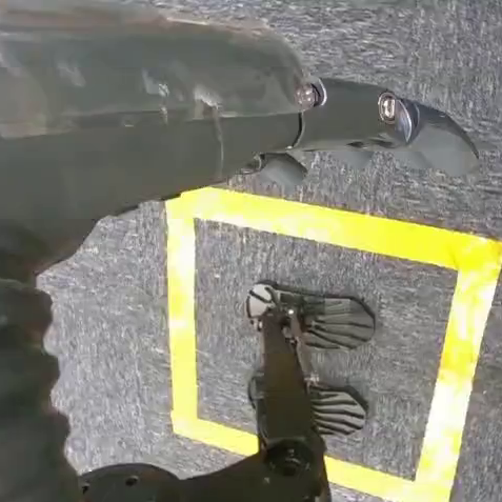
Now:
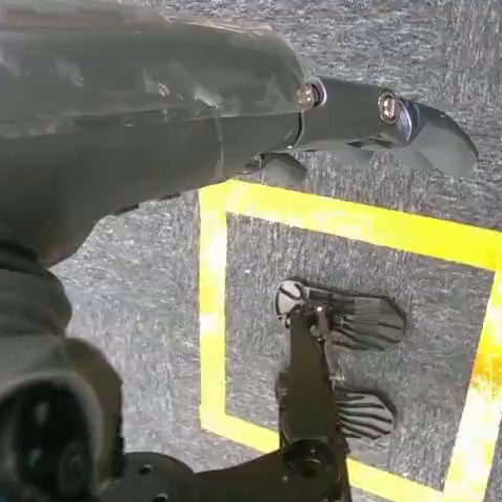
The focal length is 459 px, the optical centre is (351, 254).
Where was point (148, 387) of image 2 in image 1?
[117, 395]
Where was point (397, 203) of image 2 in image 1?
[364, 207]
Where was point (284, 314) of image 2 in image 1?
[256, 317]
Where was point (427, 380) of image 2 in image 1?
[397, 375]
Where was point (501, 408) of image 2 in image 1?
[467, 399]
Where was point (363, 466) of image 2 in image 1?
[338, 462]
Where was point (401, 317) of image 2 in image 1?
[370, 316]
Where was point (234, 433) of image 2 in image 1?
[207, 436]
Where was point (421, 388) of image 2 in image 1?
[391, 384]
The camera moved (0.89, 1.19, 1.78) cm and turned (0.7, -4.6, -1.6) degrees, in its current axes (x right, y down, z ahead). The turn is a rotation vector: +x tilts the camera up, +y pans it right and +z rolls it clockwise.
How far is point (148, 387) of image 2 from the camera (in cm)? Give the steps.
Same point in image 1: (117, 395)
Lens distortion: small
With the camera's turn undone = (117, 395) rotated by (-0.7, 4.6, 1.6) degrees = (157, 390)
Shift in x = 157 - 148 = 9 px, too small to triangulate
Depth ~ 90.8 cm
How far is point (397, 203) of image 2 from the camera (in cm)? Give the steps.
Same point in image 1: (364, 207)
Lens distortion: small
With the camera's turn undone = (364, 207) rotated by (-0.7, 4.6, 1.6) degrees = (402, 213)
Shift in y = 213 - 203 = 10 px
Pixels from centre = 213 - 254 = -41 px
Depth = (focal length * move down - pixels from centre * move ahead) / shift = (459 * 1.19 - (-41) * 1.78) / 10 = (546.21 - (-72.98)) / 10 = 619.19 / 10 = 61.9 cm
